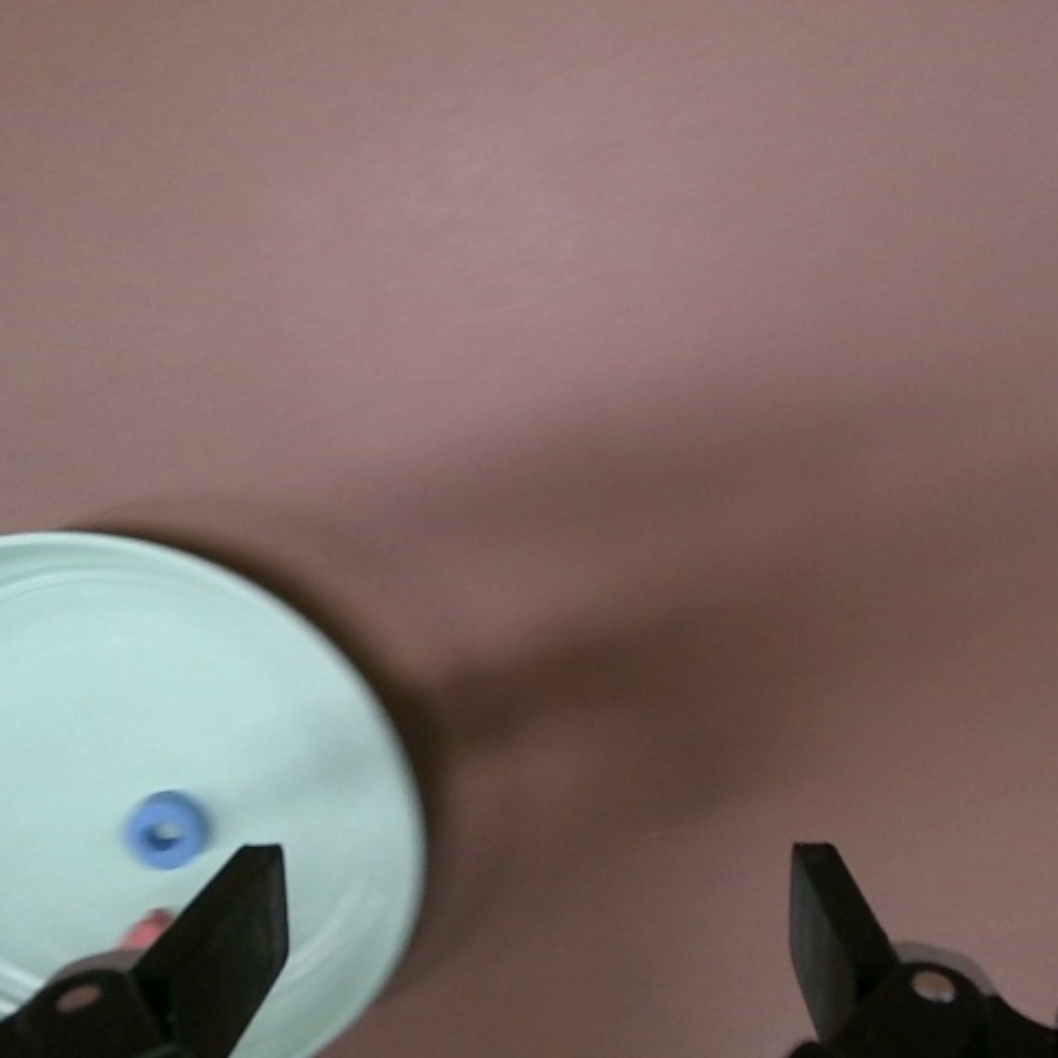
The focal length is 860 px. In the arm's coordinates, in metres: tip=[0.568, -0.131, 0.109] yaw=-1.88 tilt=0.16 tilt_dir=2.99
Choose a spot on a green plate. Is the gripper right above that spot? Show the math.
Green plate: pixel (76, 673)
Spot straight below the gripper: (553, 639)
Offset right in the image ≈ -0.152 m
Offset up in the image ≈ -0.003 m
Image right, in the arm's axes = (cos(yaw), sin(yaw)) = (cos(-1.88), sin(-1.88)) = (-0.304, -0.953)
Image up, in the arm's axes = (-sin(yaw), cos(yaw)) = (0.953, -0.304)
Move = offset right * image right + offset up * image up = -0.152 * (-0.304, -0.953) + (-0.003) * (0.953, -0.304) = (0.043, 0.146) m
Target = tip + move = (0.568, -0.131) + (0.043, 0.146) = (0.611, 0.015) m
Distance to move = sqrt(0.043^2 + 0.146^2) = 0.152 m
Lined up (within 0.02 m)? 0.152 >= 0.02, so no
